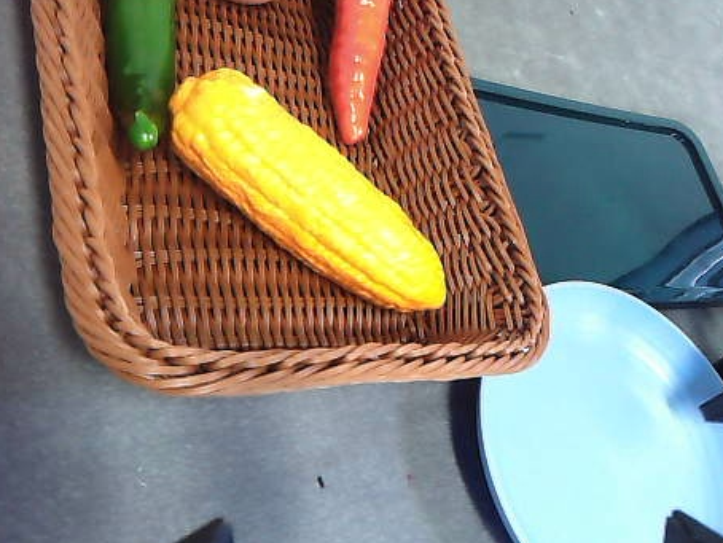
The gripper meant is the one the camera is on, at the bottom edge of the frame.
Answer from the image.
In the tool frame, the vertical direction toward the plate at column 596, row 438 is down.
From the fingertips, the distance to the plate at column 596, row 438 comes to 29.3 cm.
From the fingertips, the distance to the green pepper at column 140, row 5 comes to 30.0 cm.
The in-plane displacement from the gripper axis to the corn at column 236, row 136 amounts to 8.7 cm left and 5.4 cm up.
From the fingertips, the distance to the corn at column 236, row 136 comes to 22.4 cm.
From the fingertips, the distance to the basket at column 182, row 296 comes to 21.8 cm.
